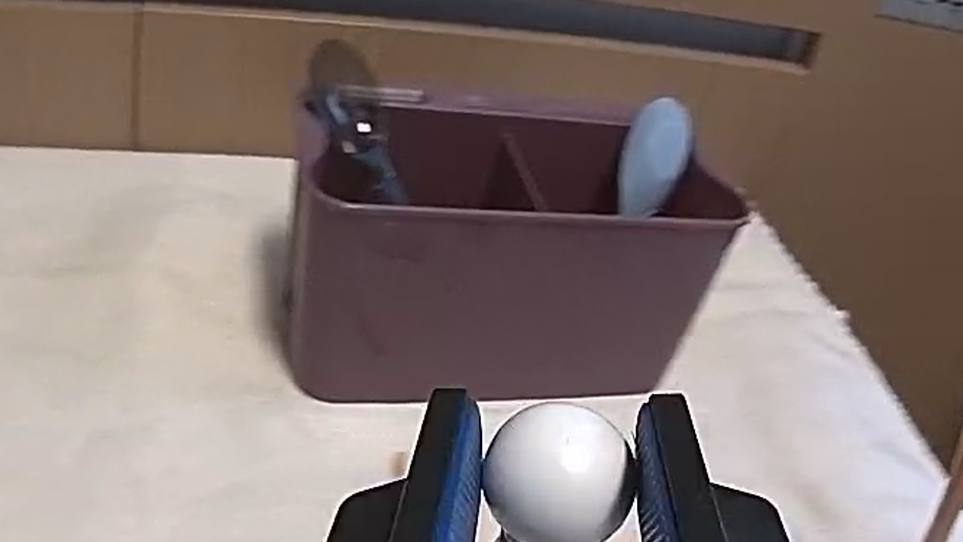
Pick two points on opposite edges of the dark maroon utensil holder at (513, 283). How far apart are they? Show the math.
Real size ≈ 17.9 cm
Edge pixels: (290, 246), (727, 246)
Size in the image = 727 - 290 = 437 px
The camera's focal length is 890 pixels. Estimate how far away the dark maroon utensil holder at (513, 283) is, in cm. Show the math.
Distance = focal length · real size / size in the image = 890 · 17.9 / 437 = 36.5 cm
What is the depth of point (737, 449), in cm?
39.4
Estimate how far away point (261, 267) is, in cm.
42.5
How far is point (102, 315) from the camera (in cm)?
36.4
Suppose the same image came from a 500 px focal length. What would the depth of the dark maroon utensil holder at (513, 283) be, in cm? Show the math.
Distance = focal length · real size / size in the image = 500 · 17.9 / 437 = 20.5 cm
